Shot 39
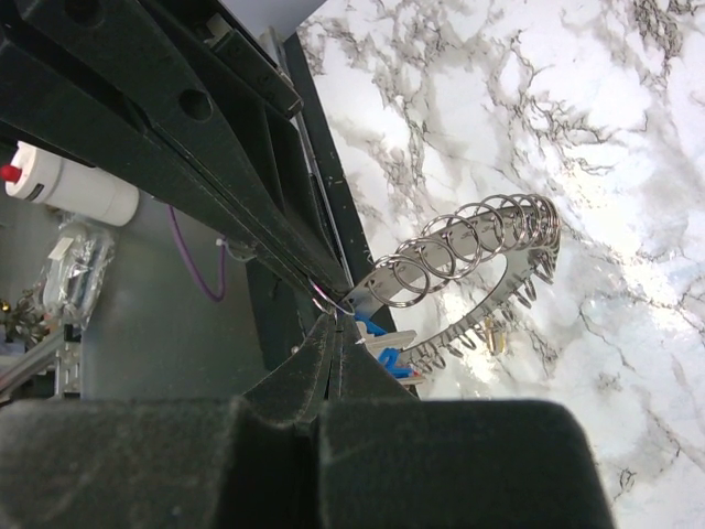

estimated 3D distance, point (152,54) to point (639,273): 32.8 centimetres
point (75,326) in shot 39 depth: 70.5 centimetres
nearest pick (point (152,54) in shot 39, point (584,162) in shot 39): point (152,54) in shot 39
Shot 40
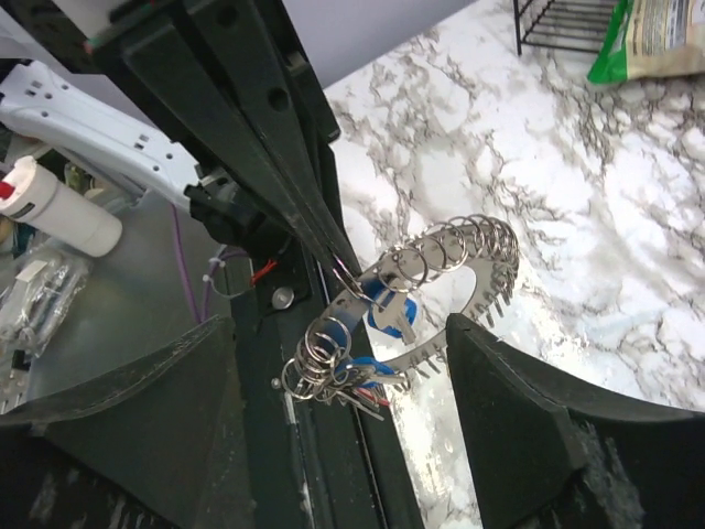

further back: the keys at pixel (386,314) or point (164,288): point (164,288)
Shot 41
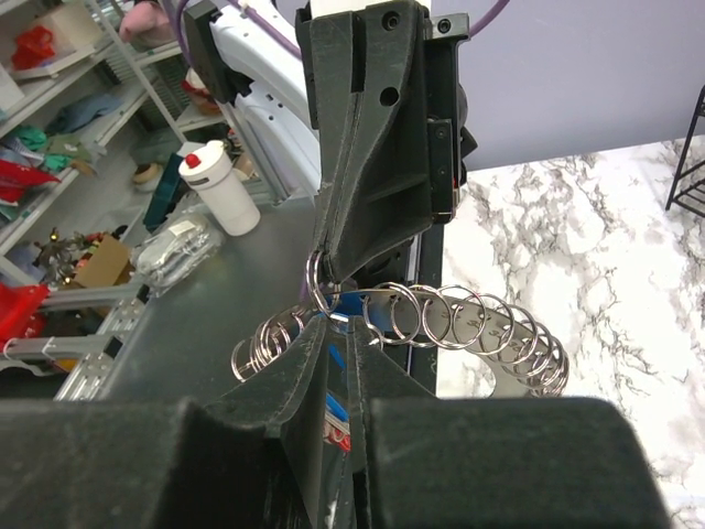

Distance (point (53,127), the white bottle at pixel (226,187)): 216.7 centimetres
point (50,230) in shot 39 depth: 244.0 centimetres
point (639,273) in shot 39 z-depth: 30.7 centimetres
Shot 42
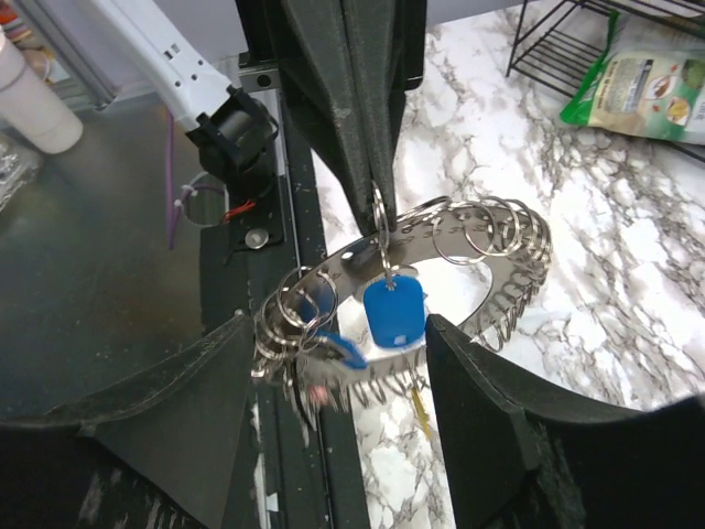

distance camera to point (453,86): 63.5 centimetres
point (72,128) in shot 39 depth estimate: 11.9 centimetres
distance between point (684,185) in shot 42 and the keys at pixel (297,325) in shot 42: 55.4 centimetres
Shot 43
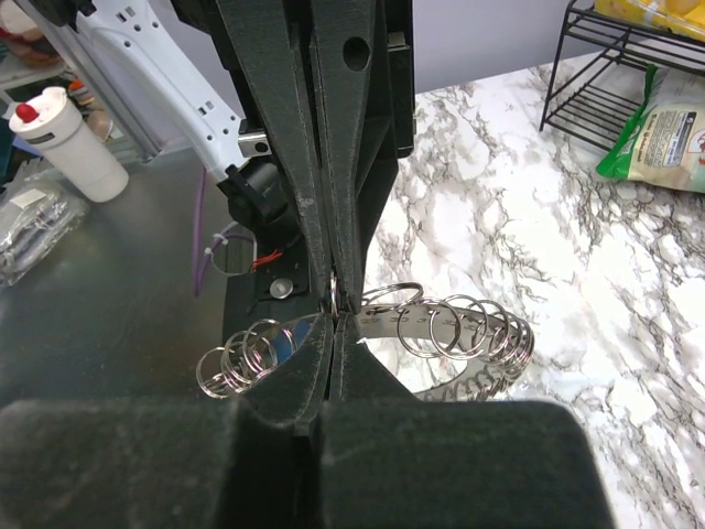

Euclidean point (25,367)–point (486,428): 70.8 centimetres
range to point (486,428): 3.3 centimetres
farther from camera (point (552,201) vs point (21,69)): point (21,69)
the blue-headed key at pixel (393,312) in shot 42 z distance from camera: 15.3 centimetres
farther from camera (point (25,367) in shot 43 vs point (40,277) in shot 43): point (40,277) in shot 43
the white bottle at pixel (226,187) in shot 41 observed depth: 77.5 centimetres
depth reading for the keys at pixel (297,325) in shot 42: 15.9 centimetres
